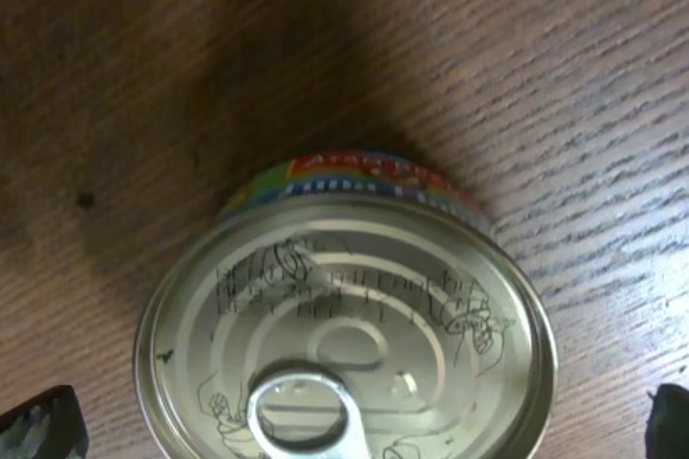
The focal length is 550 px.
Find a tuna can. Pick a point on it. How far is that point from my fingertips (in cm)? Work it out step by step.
Where the fingertips would meet: at (368, 415), depth: about 9.5 cm
Tuna can: at (347, 358), depth: about 10.0 cm
Ahead = object depth - fingertip depth = 10.0 - 9.5 = 0.5 cm
Right of the fingertips: about -0.4 cm
Down from the fingertips: about -0.8 cm
Total distance = sqrt(ahead^2 + right^2 + down^2) = sqrt(0.5^2 + (-0.4)^2 + (-0.8)^2) = 1.0 cm
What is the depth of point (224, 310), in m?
0.096
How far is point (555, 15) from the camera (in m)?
0.106
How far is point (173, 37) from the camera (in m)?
0.108
